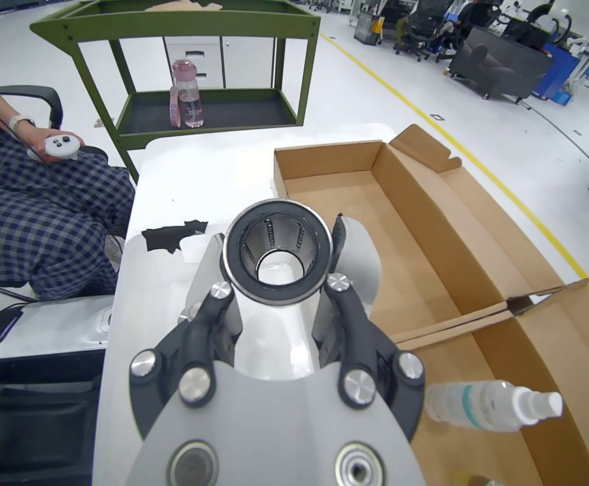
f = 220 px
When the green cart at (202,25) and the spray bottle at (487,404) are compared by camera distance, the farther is the green cart.
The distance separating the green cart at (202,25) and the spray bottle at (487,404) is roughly 33 inches.
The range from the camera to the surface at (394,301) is 12 inches.
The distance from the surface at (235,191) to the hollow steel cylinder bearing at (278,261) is 7 inches.
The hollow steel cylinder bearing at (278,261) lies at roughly 13 inches from the camera.
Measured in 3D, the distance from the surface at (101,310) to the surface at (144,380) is 23 inches.
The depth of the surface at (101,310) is 19 inches.
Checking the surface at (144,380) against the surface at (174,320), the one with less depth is the surface at (144,380).
